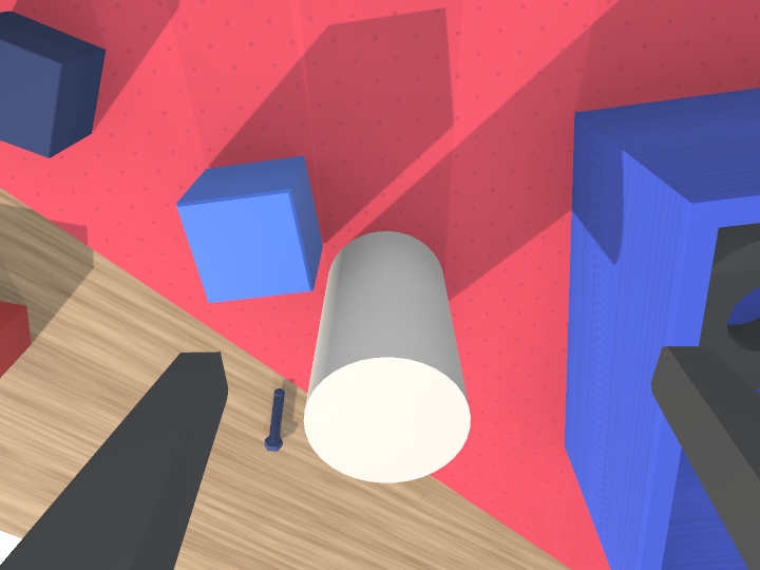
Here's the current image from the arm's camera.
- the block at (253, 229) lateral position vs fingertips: left 53 millimetres
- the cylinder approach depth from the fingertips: 31 millimetres
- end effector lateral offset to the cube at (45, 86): left 112 millimetres
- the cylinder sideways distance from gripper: left 10 millimetres
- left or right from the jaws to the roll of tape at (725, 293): right
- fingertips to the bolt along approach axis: 104 millimetres
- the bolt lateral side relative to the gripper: left
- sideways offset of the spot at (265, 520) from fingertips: left 75 millimetres
